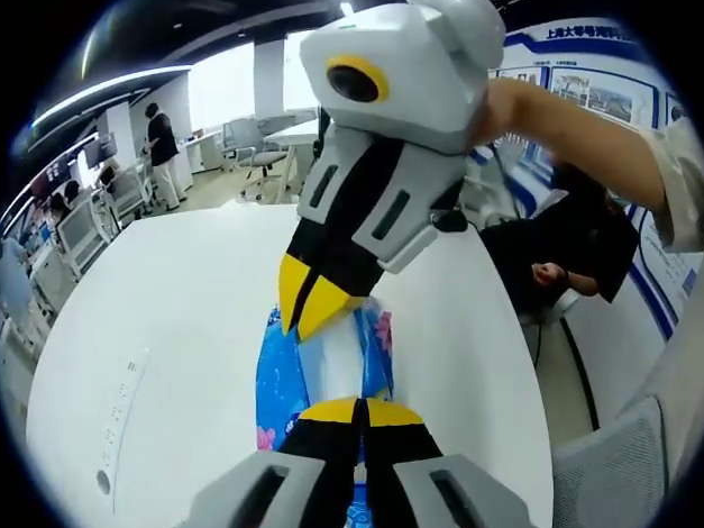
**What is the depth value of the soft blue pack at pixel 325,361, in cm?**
About 12.2 cm from the camera.

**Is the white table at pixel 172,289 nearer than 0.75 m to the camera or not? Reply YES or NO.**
YES.

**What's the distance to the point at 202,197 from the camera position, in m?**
Approximately 2.577 m.

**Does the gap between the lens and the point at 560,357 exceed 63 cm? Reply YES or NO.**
YES.

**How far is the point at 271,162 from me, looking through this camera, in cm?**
Depth: 226.3 cm.

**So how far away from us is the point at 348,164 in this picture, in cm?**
Roughly 11.7 cm from the viewpoint.

